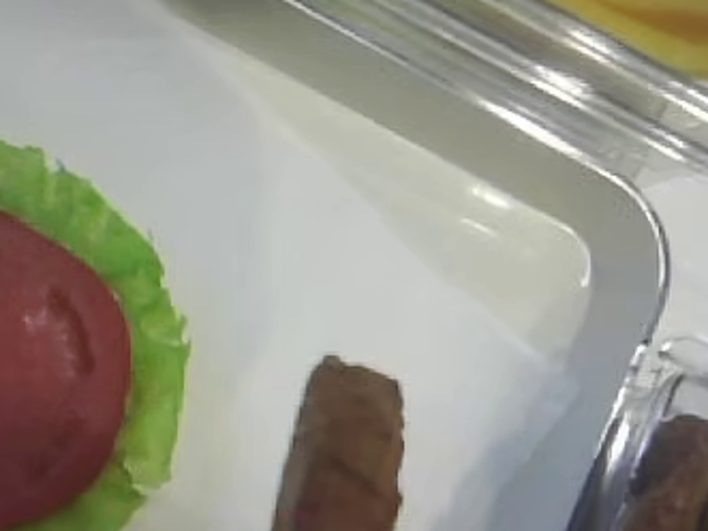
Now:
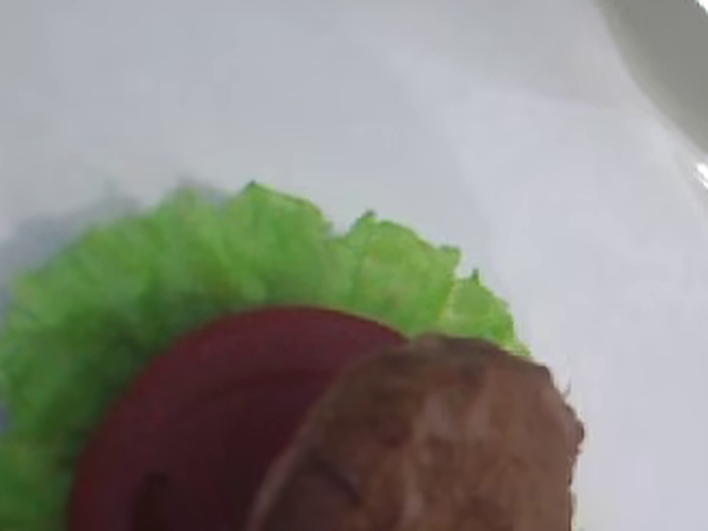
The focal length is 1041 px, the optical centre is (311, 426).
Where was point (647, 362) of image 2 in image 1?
[248, 222]
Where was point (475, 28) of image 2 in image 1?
[43, 1]
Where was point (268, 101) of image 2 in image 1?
out of view
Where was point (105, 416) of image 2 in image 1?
out of view
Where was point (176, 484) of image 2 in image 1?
out of view
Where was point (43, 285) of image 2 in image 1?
out of view
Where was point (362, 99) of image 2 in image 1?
out of view
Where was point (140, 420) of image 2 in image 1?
out of view
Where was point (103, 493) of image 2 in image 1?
out of view
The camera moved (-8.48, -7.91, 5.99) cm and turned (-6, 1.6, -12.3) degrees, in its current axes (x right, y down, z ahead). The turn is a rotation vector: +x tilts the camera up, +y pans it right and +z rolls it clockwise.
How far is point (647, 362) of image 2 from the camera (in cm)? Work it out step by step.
Match in image 1: (248, 222)
Lens distortion: small
With the camera's turn undone = (248, 222) rotated by (6, -1.6, 12.3) degrees = (275, 94)
Disparity in x = 275 - 647 = -372 px
Pixels from centre = 275 - 311 = -36 px
Depth = (focal length * move right - pixels from centre * move ahead) / disparity = (1041 * (-8.48) - (-36) * 5.99) / (-372) = (-8827.68 - (-215.64)) / (-372) = -8612.04 / (-372) = 23.2 cm
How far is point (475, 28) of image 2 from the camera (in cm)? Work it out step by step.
Match in image 1: (43, 1)
Lens distortion: small
With the camera's turn undone = (43, 1) rotated by (6, -1.6, 12.3) degrees = (112, -190)
Disparity in x = 112 - 475 = -363 px
Pixels from centre = 112 - 311 = -199 px
Depth = (focal length * move right - pixels from centre * move ahead) / disparity = (1041 * (-8.48) - (-199) * 5.99) / (-363) = (-8827.68 - (-1192.01)) / (-363) = -7635.67 / (-363) = 21.0 cm
